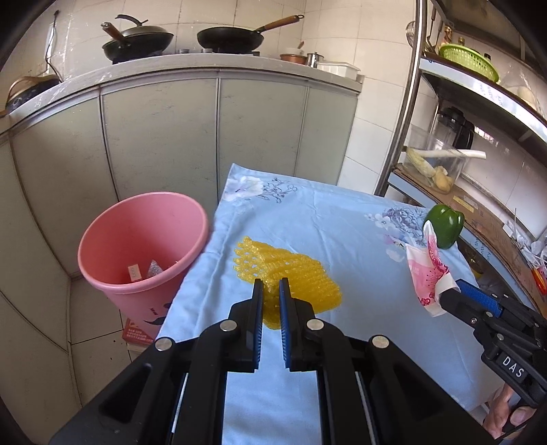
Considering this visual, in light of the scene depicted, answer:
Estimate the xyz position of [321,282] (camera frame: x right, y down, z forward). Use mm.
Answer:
(37, 37, 151)

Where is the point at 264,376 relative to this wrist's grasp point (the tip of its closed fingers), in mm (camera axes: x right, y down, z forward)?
(-7, 97, 31)

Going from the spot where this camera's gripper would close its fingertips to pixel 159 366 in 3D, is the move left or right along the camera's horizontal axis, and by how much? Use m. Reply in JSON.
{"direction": "left", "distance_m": 0.037}

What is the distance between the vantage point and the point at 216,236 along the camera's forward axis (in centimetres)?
29.1

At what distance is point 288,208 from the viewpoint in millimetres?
371

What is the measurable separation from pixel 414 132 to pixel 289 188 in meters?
0.463

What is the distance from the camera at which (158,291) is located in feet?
0.747

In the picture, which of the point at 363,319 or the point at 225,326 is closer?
the point at 225,326

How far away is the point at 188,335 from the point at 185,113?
0.659 metres

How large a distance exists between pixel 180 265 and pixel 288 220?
0.610ft

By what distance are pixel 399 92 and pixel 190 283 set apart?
112.8 cm

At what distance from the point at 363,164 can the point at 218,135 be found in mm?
806

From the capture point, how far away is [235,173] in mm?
431

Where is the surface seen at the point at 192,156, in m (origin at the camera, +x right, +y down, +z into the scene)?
(-0.284, -0.270, 0.685)

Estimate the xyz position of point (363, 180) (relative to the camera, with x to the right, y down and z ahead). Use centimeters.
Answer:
(52.6, -29.6, 110.9)

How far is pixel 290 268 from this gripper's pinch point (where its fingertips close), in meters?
0.018

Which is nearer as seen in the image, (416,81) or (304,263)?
(304,263)

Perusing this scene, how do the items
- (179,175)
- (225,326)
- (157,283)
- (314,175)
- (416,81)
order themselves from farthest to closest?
(314,175) → (179,175) → (416,81) → (157,283) → (225,326)

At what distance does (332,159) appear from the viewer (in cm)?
111.4

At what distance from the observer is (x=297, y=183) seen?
0.423m

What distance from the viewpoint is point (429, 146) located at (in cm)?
51.1

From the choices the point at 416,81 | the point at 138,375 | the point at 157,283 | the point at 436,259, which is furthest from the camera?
the point at 416,81

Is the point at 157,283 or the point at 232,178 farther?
the point at 232,178

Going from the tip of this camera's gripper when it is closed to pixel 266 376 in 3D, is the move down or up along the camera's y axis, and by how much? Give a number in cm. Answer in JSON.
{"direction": "down", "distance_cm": 9.8}

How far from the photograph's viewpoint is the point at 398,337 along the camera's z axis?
0.199 m

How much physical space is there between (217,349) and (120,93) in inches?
27.87

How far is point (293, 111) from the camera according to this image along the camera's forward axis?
788 millimetres
